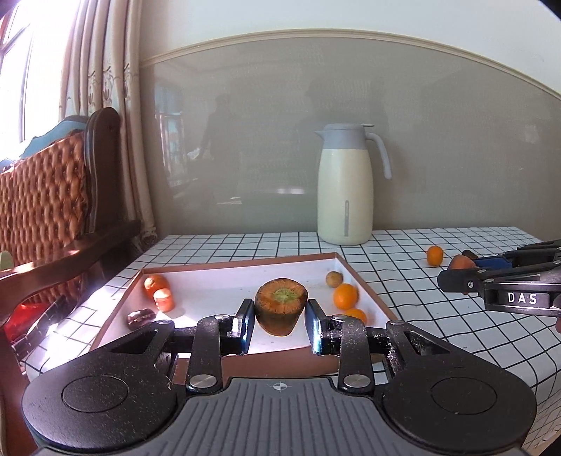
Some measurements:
Prompt: Quick one: depth of the dark fruit near (x=140, y=317), in cm?
Response: Approx. 29.1 cm.

Prompt: Now find how far the carrot stump near (x=281, y=306) is from the shallow brown-rimmed tray near (x=365, y=288). Give it in cm.
Response: Approx. 22.2 cm.

Prompt: Of the two, the carrot stump near (x=281, y=306) and the shallow brown-rimmed tray near (x=365, y=288), which is closest to the camera?
Response: The carrot stump.

Prompt: How far does the dark fruit near (x=140, y=317) sit from the point at (x=394, y=86), in cm?
Response: Approx. 76.9 cm.

Prompt: Seen from the camera, which is farther off, the point at (x=249, y=111) or the point at (x=255, y=230)?
Response: The point at (x=255, y=230).

Prompt: In this photo, does the point at (x=170, y=243) lie less than 30 cm from the point the shot was taken from? (yes/no)
Response: No.

